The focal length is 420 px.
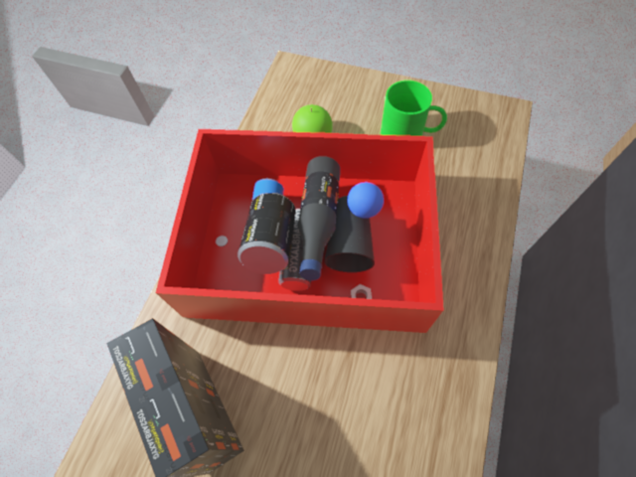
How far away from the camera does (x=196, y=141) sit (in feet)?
2.346

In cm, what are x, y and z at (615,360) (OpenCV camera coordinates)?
(53.2, 21.8, 75.3)

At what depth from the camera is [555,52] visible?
6.178 feet

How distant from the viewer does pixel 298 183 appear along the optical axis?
81.0cm

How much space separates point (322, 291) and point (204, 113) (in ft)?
4.382

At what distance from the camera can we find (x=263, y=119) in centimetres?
89.0

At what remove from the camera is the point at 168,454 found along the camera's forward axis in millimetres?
434

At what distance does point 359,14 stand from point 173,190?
1254mm

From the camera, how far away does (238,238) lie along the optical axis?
760mm

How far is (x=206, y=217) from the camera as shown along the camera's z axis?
764 millimetres

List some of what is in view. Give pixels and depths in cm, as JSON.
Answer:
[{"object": "cup", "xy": [350, 240], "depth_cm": 66.2}, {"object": "ball", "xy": [366, 200], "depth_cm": 64.6}, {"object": "can", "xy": [267, 234], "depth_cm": 59.9}, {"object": "bottle", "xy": [318, 213], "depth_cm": 64.8}]

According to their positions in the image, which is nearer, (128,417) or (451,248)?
(128,417)

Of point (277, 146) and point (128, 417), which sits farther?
point (277, 146)

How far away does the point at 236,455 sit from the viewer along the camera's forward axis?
0.597m

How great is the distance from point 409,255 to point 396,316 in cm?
15.8

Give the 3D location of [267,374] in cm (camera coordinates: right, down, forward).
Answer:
(-7.8, 21.1, 65.4)

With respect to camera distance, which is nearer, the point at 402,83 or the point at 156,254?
the point at 402,83

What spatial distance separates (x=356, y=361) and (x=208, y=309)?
24.3 cm
